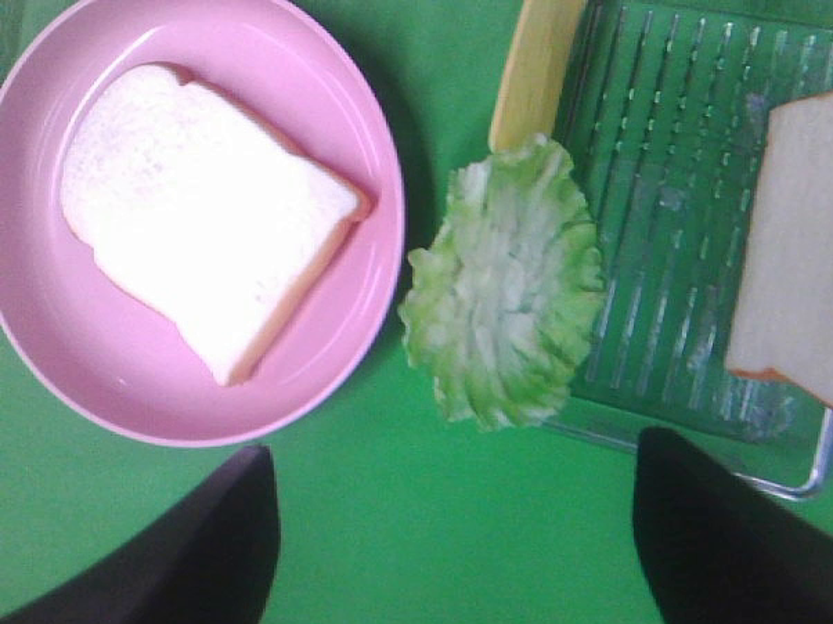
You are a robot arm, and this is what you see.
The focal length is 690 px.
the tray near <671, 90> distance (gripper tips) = 23.9 cm
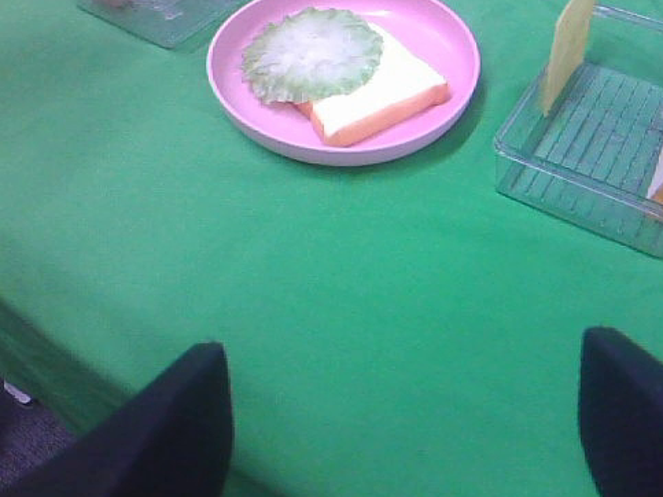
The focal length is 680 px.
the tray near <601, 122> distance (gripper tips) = 44.1 cm
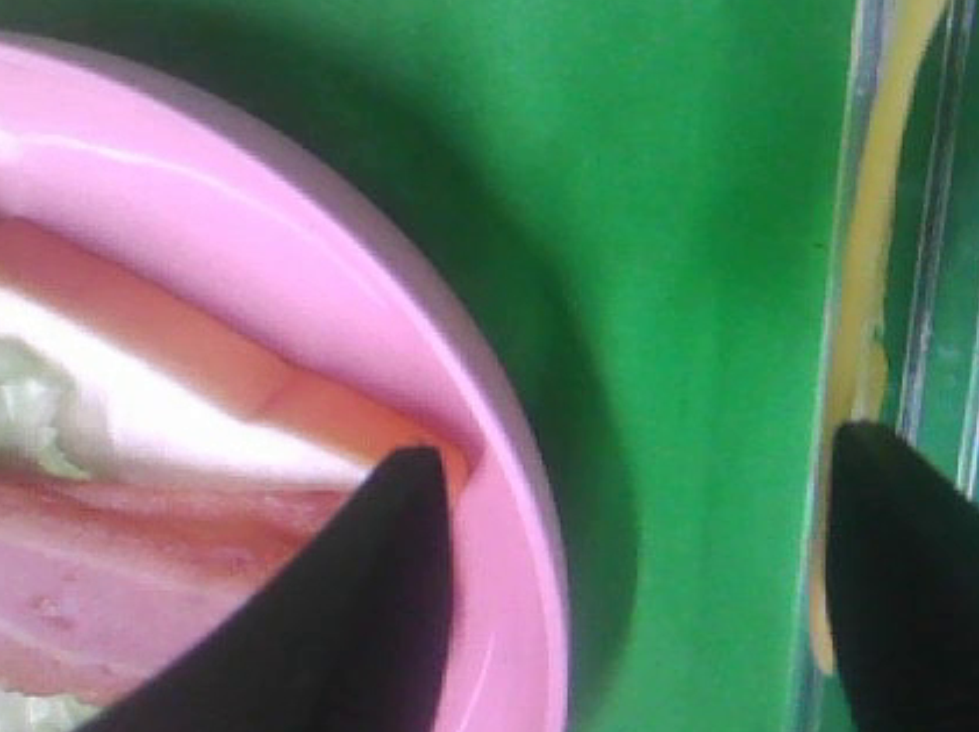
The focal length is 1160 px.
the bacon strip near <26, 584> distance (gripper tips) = 14.9 cm
